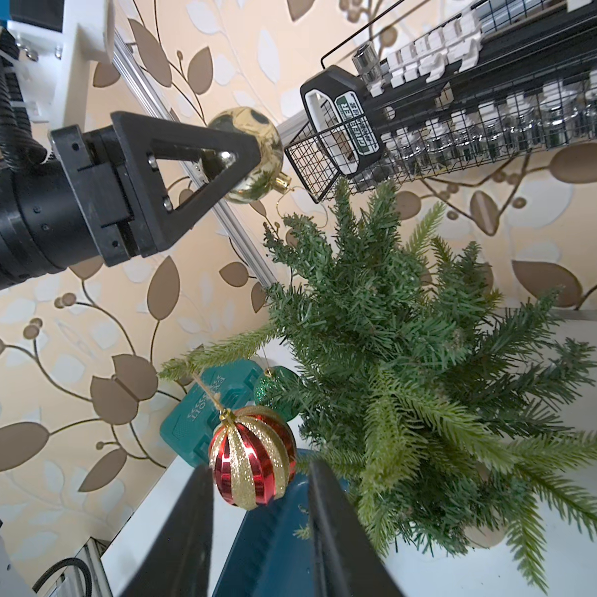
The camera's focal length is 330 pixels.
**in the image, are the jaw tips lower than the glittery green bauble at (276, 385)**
Yes.

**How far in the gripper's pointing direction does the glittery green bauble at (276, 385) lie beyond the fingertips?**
Estimated 19.3 centimeters.

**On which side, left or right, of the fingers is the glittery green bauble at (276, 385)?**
From what I can see, right.

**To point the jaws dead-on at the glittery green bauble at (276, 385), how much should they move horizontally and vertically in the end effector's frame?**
Shift 2.1 centimeters to the right and 13.4 centimeters down.

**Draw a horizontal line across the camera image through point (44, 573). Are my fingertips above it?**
Yes.

